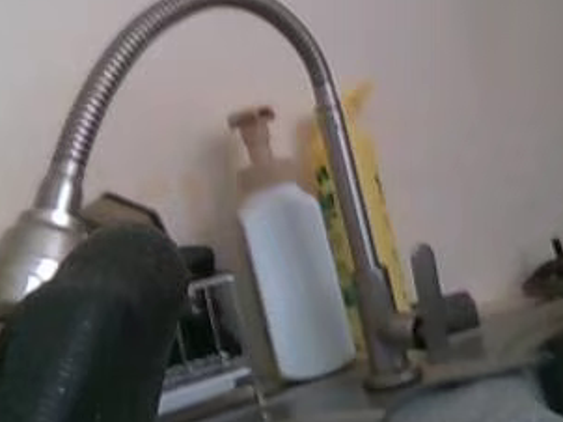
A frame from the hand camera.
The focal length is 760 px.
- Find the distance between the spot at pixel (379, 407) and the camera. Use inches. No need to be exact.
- Looks like 18 inches.
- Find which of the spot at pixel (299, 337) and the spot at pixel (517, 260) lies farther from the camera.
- The spot at pixel (517, 260) is further.
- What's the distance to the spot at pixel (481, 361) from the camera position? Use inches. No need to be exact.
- I'd estimate 18 inches.
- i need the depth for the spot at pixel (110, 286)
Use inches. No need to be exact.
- 3 inches.
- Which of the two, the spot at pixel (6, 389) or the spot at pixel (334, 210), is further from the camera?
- The farther one is the spot at pixel (334, 210).
